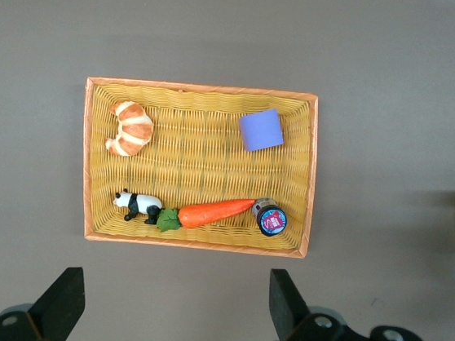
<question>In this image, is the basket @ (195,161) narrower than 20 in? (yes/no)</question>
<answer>Yes.</answer>
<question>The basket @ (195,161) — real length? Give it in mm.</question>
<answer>I'd put the basket @ (195,161) at 398 mm.</answer>
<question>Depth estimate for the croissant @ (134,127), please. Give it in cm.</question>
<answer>Depth: 55.2 cm.</answer>
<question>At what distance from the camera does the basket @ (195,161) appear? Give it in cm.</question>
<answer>It's about 60.0 cm away.</answer>
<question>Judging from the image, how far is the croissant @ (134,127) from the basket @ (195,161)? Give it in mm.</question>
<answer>About 129 mm, straight-line.</answer>
